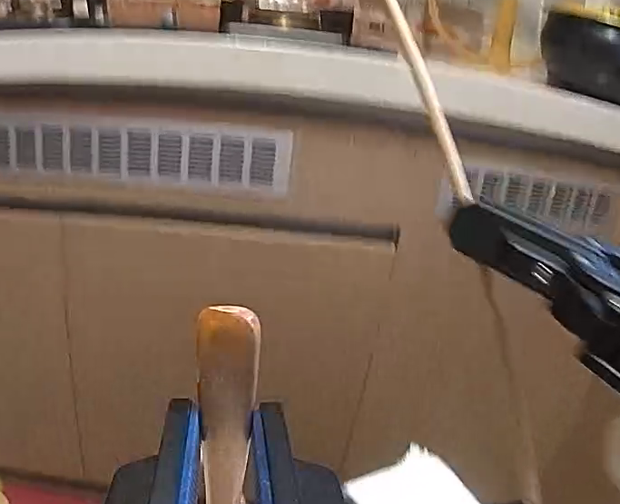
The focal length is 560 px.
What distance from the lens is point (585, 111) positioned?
25.50 inches

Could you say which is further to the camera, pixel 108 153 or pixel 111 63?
pixel 108 153

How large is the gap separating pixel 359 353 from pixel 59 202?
0.470 meters

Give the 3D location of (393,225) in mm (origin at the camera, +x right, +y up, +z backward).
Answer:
(109, 34, -725)

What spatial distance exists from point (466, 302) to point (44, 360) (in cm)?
63.8

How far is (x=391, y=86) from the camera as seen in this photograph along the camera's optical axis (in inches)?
24.43

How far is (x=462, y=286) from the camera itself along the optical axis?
0.771 metres

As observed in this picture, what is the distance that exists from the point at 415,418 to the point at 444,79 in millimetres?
530

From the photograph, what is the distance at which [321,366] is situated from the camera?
81.0 centimetres

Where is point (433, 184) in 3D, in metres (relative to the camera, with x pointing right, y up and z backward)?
(0.159, 0.086, -0.704)

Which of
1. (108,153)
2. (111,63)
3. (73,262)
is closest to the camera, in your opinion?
(111,63)

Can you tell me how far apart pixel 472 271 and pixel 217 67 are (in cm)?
43.4

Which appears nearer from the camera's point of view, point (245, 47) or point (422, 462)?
point (422, 462)

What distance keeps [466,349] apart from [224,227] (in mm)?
406

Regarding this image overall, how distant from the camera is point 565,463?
0.919 metres

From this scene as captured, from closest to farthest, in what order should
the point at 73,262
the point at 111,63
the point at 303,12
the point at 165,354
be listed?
1. the point at 111,63
2. the point at 73,262
3. the point at 165,354
4. the point at 303,12

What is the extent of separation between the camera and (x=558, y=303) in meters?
0.146

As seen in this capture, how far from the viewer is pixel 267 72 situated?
1.978 feet

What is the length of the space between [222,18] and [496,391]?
725 millimetres

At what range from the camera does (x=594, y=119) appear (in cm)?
65.2

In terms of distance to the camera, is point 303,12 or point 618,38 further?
point 303,12

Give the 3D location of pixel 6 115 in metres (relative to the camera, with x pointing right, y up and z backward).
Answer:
(-0.374, 0.176, -0.613)

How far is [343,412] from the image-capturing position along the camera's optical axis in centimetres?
85.4
